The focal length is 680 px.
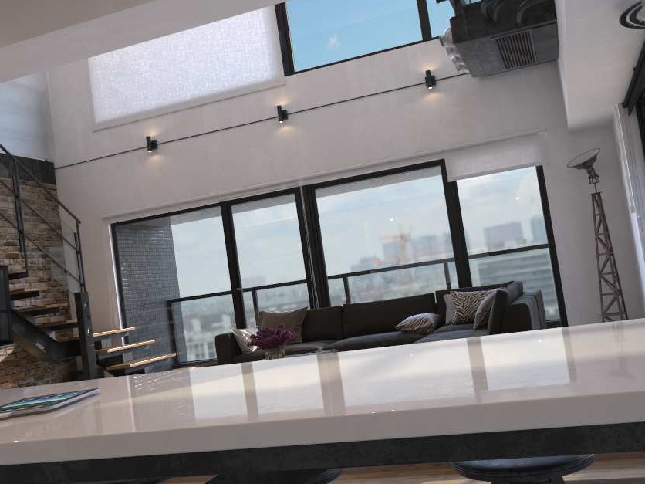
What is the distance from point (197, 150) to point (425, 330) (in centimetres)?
363

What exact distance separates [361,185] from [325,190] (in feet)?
1.39

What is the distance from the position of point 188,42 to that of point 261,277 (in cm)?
293

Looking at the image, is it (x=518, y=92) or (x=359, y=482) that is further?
(x=518, y=92)

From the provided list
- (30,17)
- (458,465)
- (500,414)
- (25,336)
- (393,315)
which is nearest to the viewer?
(500,414)

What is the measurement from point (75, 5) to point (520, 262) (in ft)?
16.6

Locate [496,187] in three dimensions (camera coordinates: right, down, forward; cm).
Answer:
(179, -56, 699)

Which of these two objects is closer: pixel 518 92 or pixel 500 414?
pixel 500 414

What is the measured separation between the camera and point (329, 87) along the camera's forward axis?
7560 millimetres

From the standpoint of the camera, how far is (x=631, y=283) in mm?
6455

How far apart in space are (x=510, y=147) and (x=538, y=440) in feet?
20.9

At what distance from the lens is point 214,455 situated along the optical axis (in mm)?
962

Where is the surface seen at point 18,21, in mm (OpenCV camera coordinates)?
(-1428, -1039, 3275)

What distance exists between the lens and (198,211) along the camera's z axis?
8173 millimetres

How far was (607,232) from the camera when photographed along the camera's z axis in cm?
631

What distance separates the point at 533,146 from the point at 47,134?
5.90m

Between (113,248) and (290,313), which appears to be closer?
(290,313)

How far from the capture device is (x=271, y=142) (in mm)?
7785

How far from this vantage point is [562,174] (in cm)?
669

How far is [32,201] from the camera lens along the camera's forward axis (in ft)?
23.1

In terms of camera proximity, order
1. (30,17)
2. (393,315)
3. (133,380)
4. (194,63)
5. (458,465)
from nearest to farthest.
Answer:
(458,465) → (133,380) → (30,17) → (393,315) → (194,63)

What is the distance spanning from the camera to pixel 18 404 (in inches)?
59.0

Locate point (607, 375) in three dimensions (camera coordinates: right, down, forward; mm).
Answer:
(374, 175, 885)
